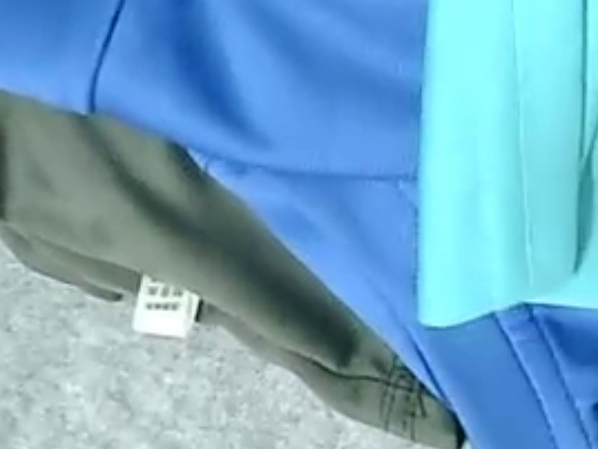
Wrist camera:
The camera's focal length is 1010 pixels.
real distance the blue shirt at (266, 43) to the olive shirt at (105, 213) ... 66 mm
the olive shirt at (105, 213) distance from viewpoint ... 230 mm
measured depth of the blue shirt at (266, 43) ... 183 mm
the spot at (353, 164) distance from lens ... 182 mm
the spot at (413, 389) z-depth ... 236 mm
depth diff the spot at (79, 284) - the spot at (342, 184) ... 74 mm
the spot at (101, 362) distance to camera ... 276 mm
